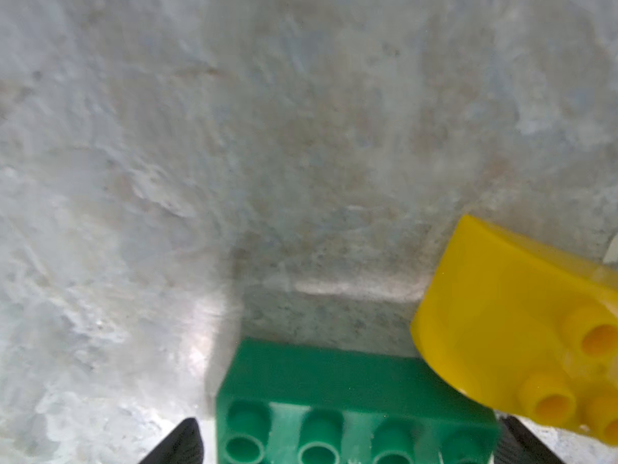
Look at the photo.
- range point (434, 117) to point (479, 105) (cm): 0.9
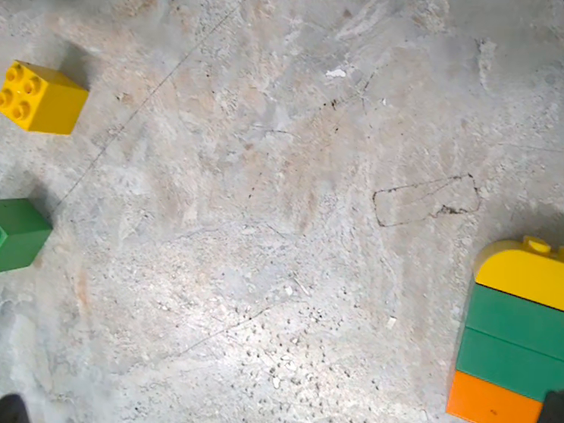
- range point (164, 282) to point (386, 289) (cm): 13.7
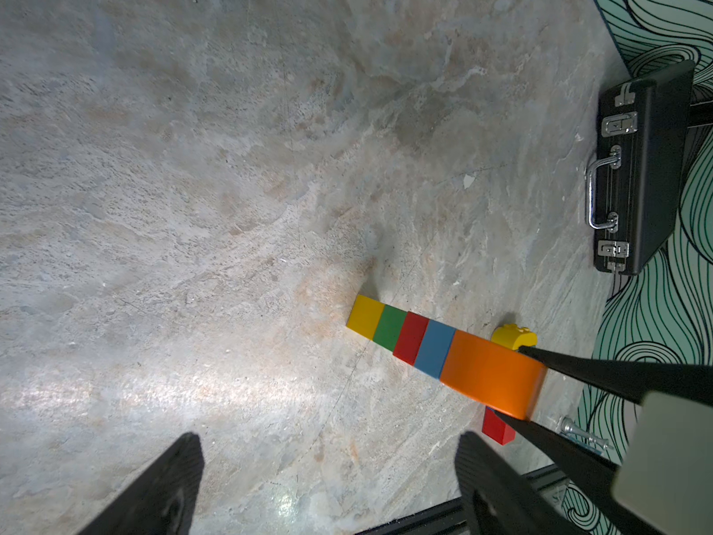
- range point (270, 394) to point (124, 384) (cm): 10.7
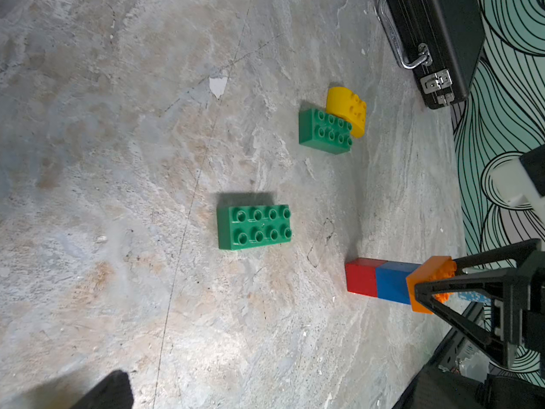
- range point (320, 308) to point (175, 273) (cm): 16.8
